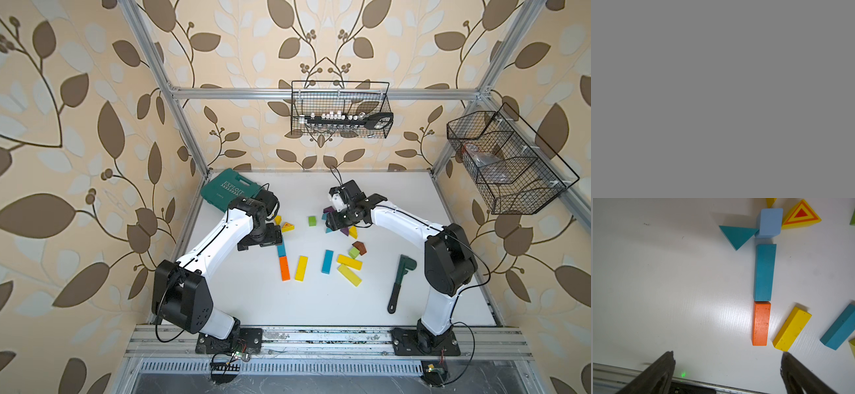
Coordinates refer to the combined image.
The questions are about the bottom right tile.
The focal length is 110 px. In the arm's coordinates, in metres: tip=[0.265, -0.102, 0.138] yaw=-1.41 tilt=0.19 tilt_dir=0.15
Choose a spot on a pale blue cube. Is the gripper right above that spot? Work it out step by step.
Pale blue cube: pixel (769, 222)
Spot straight below the gripper: (727, 303)
Error right in the picture ≈ 0.058 m
Error up in the picture ≈ 0.124 m
Picture right, in the arm's axes = (cos(yaw), sin(yaw)) = (cos(-1.41), sin(-1.41)) = (0.160, -0.987)
Picture up, in the arm's axes = (-sin(yaw), cos(yaw)) = (0.987, 0.160)
Move = error right × picture right + error up × picture up = 0.058 × (0.160, -0.987) + 0.124 × (0.987, 0.160) = (0.132, -0.037) m
Target = tip + move = (0.265, -0.102) + (0.132, -0.037) = (0.397, -0.139) m
Distance to move = √(0.132² + (-0.037)²) = 0.137 m
Lined up (within 0.02 m)? 0.137 ≥ 0.02, so no
